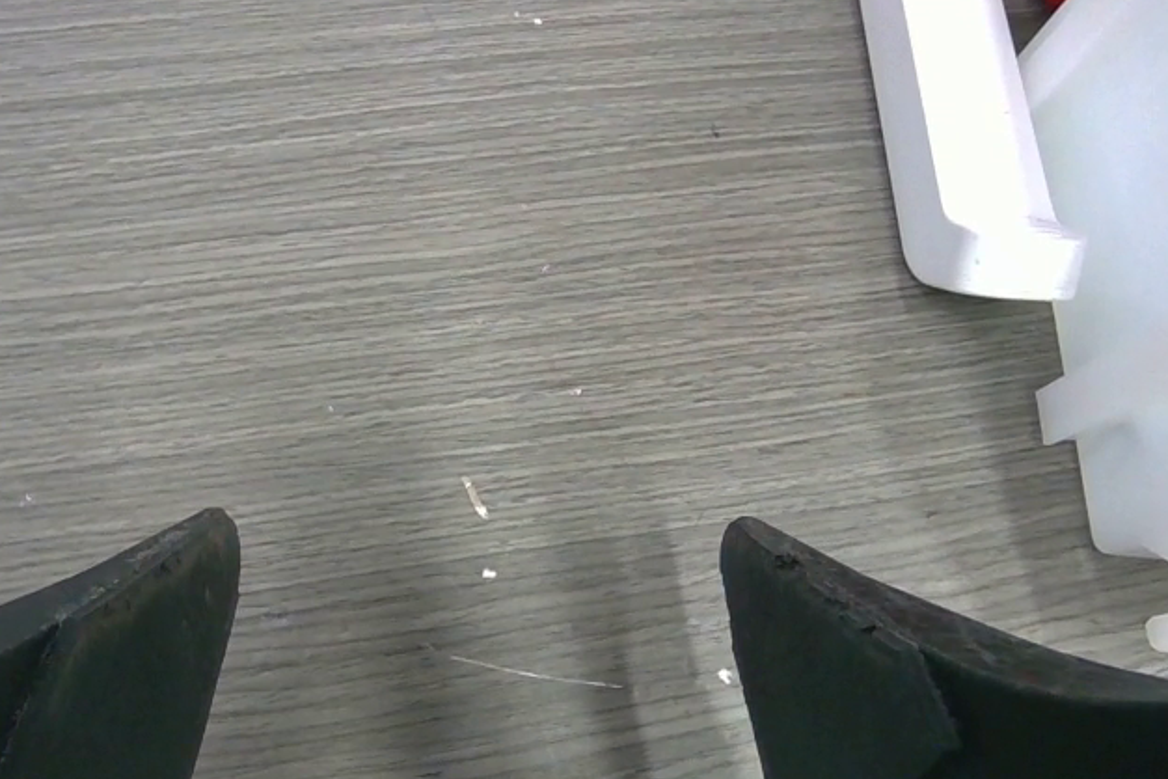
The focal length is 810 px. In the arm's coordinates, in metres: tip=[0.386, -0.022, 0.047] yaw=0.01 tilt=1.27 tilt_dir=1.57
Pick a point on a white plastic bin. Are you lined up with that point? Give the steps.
White plastic bin: pixel (1154, 58)
Where the gripper would land if lowered straight down: (477, 572)
Error right in the picture ~ 0.143 m
Error up in the picture ~ 0.098 m
Picture right, in the arm's axes = (cos(yaw), sin(yaw)) = (cos(0.01), sin(0.01)) = (1.000, 0.010)
Picture up, in the arm's axes = (-sin(yaw), cos(yaw)) = (-0.010, 1.000)
Move = error right * picture right + error up * picture up = 0.143 * (1.000, 0.010) + 0.098 * (-0.010, 1.000) = (0.142, 0.099) m
New position = tip + move = (0.386, -0.022) + (0.142, 0.099) = (0.528, 0.077) m
Distance to move = sqrt(0.142**2 + 0.099**2) = 0.173 m
Lined up (within 0.02 m)? 0.173 >= 0.02, so no
